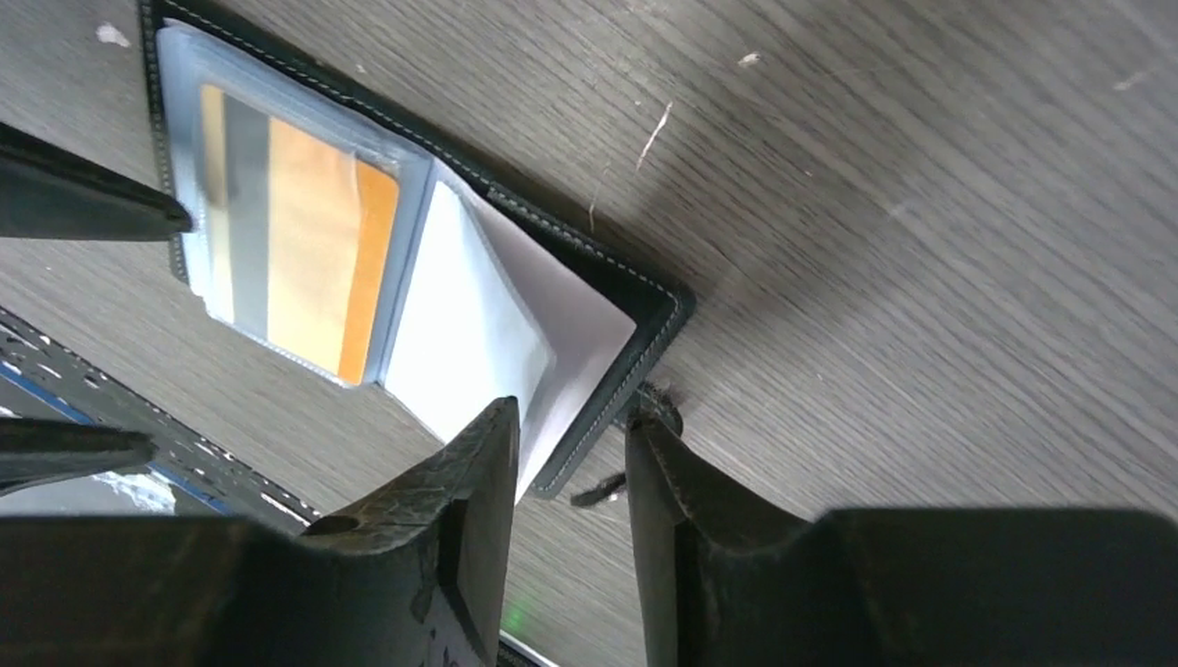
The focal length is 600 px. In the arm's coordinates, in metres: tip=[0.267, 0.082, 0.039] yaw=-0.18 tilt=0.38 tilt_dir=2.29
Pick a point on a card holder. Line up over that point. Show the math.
Card holder: pixel (648, 295)
Where the gripper would land: (591, 366)
Gap right in the image ≈ 0.012 m
Gap up in the image ≈ 0.023 m
Image right, in the arm's axes = (cos(yaw), sin(yaw)) = (cos(-0.18), sin(-0.18)) = (0.984, -0.179)
Image up, in the arm's axes = (-sin(yaw), cos(yaw)) = (0.179, 0.984)
Move = gap right × image right + gap up × image up = 0.012 × (0.984, -0.179) + 0.023 × (0.179, 0.984) = (0.016, 0.020) m
Goal = tip + move = (0.267, 0.082) + (0.016, 0.020) = (0.283, 0.102) m
Length of the move = √(0.016² + 0.020²) = 0.026 m
Lined up to begin with (within 0.02 m)? 0.026 ≥ 0.02, so no
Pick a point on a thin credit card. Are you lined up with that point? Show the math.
Thin credit card: pixel (300, 202)
Where the gripper would land: (591, 366)
Gap right in the image ≈ -0.079 m
Gap up in the image ≈ 0.039 m
Image right, in the arm's axes = (cos(yaw), sin(yaw)) = (cos(-0.18), sin(-0.18)) = (0.984, -0.179)
Image up, in the arm's axes = (-sin(yaw), cos(yaw)) = (0.179, 0.984)
Move = gap right × image right + gap up × image up = -0.079 × (0.984, -0.179) + 0.039 × (0.179, 0.984) = (-0.071, 0.053) m
Goal = tip + move = (0.267, 0.082) + (-0.071, 0.053) = (0.196, 0.135) m
Length of the move = √((-0.071)² + 0.053²) = 0.089 m
Lined up (within 0.02 m)? 0.089 ≥ 0.02, so no
